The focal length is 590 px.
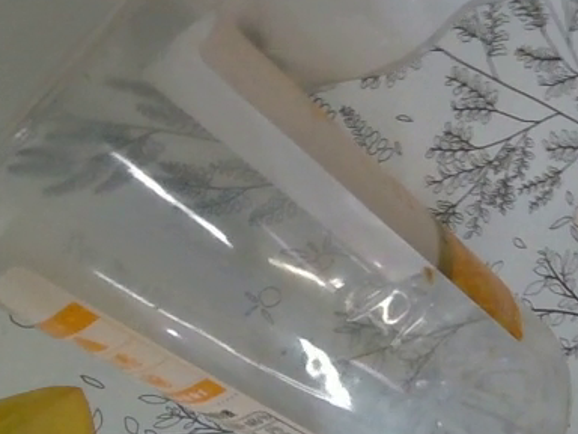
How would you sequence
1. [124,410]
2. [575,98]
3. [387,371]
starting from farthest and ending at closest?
[575,98]
[124,410]
[387,371]

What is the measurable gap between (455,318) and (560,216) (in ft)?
0.307

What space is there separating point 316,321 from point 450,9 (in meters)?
0.055

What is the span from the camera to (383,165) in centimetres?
15.2

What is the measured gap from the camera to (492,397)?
11.1 cm

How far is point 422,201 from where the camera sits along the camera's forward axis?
0.159 m

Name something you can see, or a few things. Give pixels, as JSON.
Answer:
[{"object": "clear bottle", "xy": [261, 345]}]

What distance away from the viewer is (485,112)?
161mm

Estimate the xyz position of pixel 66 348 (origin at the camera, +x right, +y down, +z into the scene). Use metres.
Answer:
(-0.048, 0.029, 0.136)

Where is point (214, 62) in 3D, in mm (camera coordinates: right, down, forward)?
(-11, -23, 90)

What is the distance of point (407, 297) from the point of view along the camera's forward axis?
0.101m

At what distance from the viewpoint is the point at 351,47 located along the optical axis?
0.091m

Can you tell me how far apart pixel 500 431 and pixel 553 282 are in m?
0.088

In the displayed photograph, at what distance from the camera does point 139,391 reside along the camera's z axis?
0.144m

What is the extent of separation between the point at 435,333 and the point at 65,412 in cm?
6.1

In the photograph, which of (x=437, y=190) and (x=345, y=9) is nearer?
(x=345, y=9)

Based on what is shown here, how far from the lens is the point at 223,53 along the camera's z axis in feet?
0.300

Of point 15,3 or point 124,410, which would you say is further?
point 124,410
